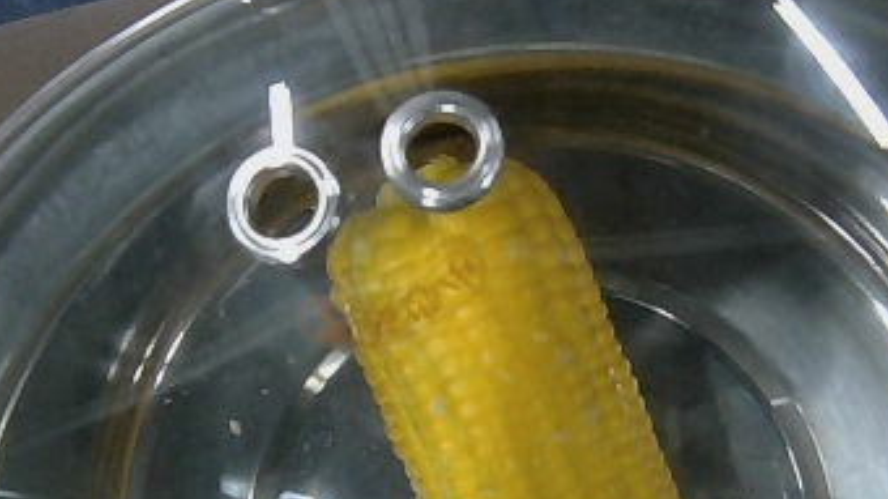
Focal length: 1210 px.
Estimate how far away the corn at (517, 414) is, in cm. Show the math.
True size: about 4.7 cm
Edge pixels: (403, 460), (629, 370)
Size in the image = sqrt((629 - 403)^2 + (460 - 370)^2) = 243 px
Depth = focal length * true size / size in the image = 1210 * 4.7 / 243 = 23.4 cm
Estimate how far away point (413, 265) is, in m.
0.22
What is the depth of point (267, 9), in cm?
18.2
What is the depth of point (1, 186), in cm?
18.5
